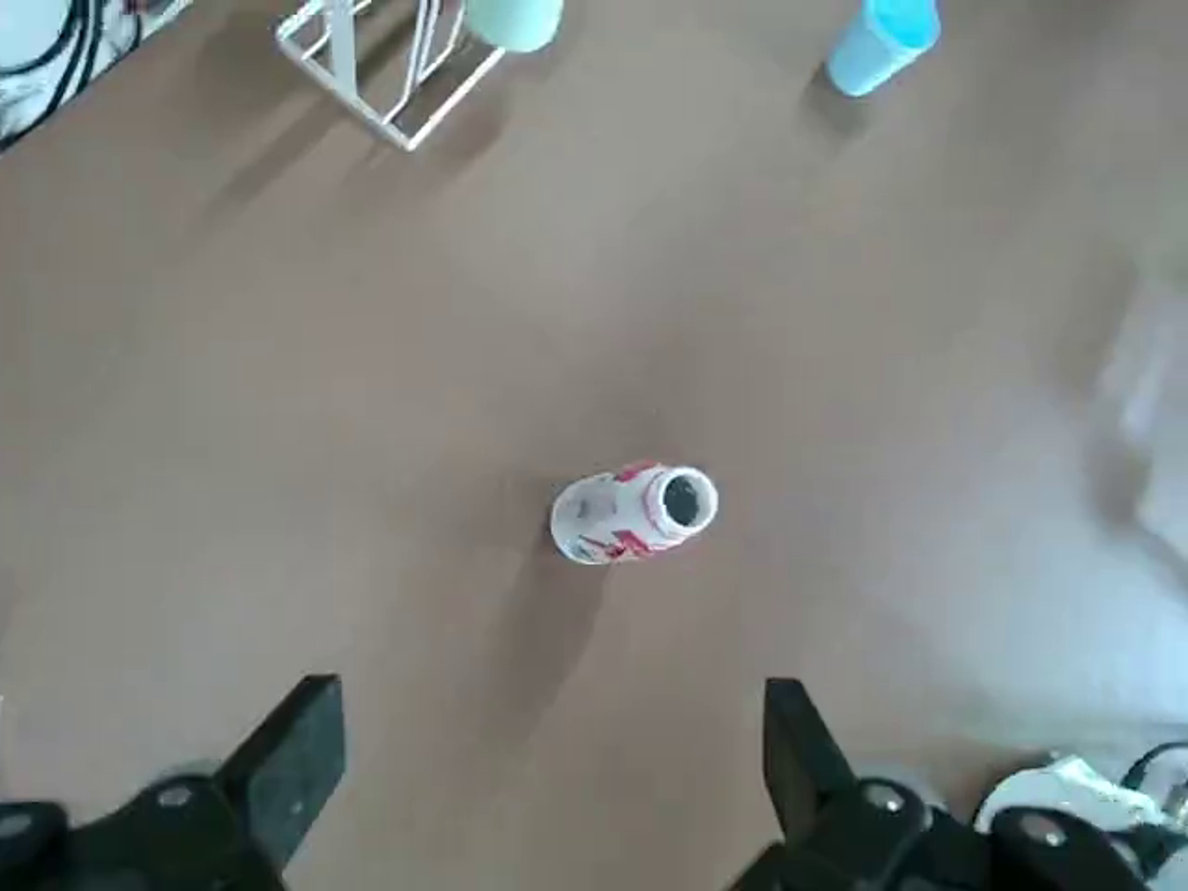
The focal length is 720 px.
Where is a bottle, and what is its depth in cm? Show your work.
Location: (632, 513)
Opposite edges: (624, 469), (644, 558)
Size in the image = √((644 − 624)² + (558 − 469)²) = 91 px
Actual size ≈ 5.7 cm
Depth = focal length × actual size / size in the image = 720 × 5.7 / 91 = 45.1 cm
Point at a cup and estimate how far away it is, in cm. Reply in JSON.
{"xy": [880, 39], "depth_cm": 64.5}
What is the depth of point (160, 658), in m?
0.482
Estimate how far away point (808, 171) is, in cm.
70.1
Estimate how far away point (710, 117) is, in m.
0.677
